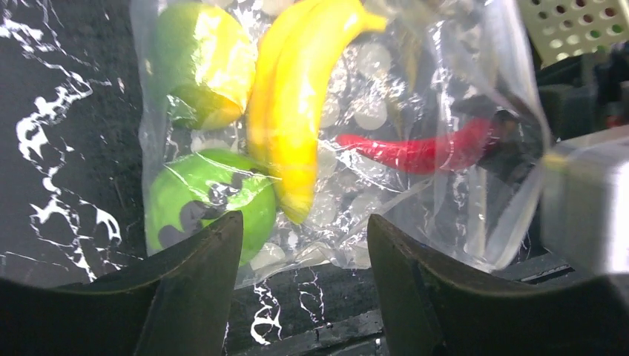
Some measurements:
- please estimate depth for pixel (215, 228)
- Pixel (215, 228) sits about 4.6 inches away.
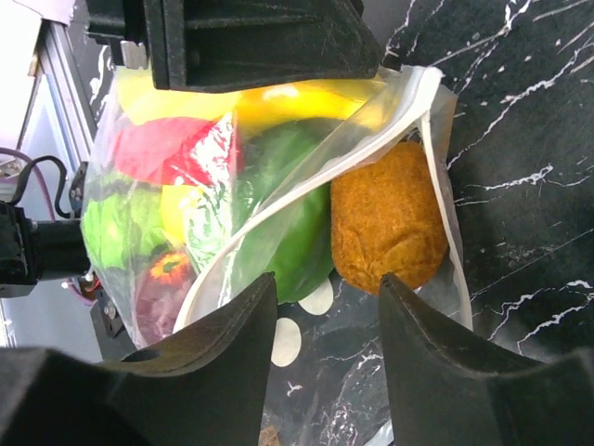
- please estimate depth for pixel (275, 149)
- Pixel (275, 149) sits about 6.9 inches away.
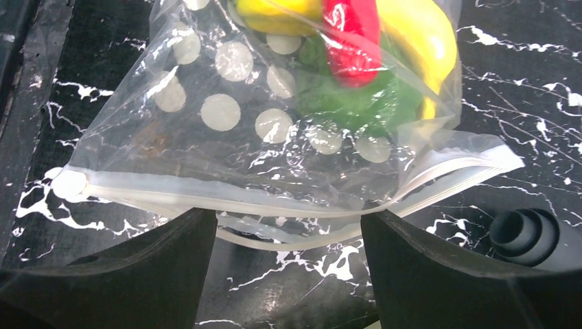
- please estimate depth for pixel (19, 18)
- Pixel (19, 18) sits about 8.8 inches away.
